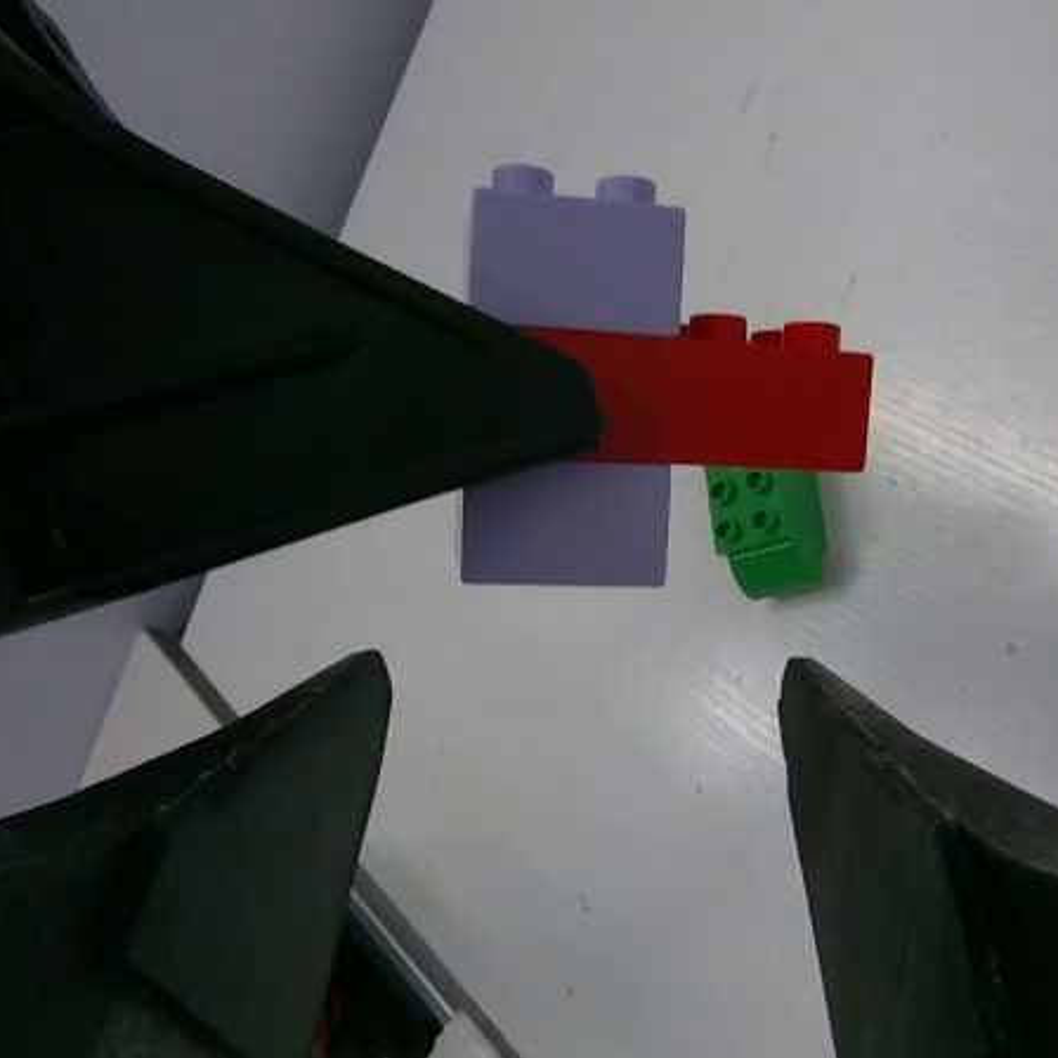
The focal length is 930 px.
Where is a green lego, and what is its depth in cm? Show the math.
Position in the image: (766, 513)
Edges: (715, 535), (823, 523)
Size in pixels = √((823 − 715)² + (535 − 523)²) = 109 px
Real size ≈ 4.3 cm
Distance from the camera = focal length × real size / size in pixels = 930 × 4.3 / 109 = 36.7 cm
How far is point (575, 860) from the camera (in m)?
0.431
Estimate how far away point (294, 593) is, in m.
0.591
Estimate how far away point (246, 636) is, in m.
0.619
